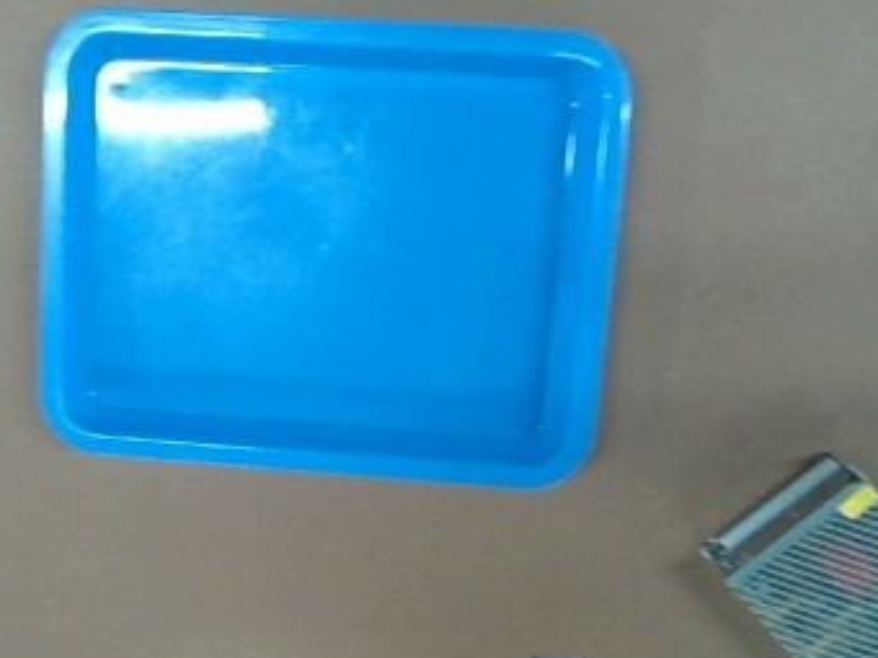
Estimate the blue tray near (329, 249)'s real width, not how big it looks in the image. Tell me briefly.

From the image, the width of the blue tray near (329, 249) is estimated at 33.2 cm.

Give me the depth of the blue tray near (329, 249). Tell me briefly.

The blue tray near (329, 249) lies at roughly 61.0 cm from the camera.

